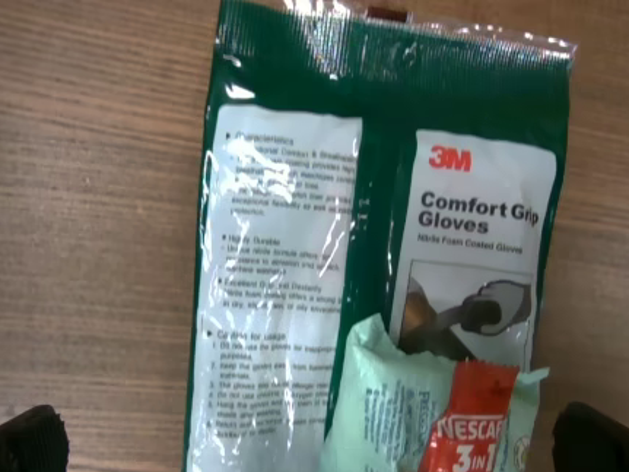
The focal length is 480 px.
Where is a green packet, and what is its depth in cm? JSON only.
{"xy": [388, 123], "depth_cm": 17.0}
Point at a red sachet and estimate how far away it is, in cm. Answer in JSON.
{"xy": [456, 466], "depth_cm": 13.1}
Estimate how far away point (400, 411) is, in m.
0.137
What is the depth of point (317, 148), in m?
0.166
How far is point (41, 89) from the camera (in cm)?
16.5
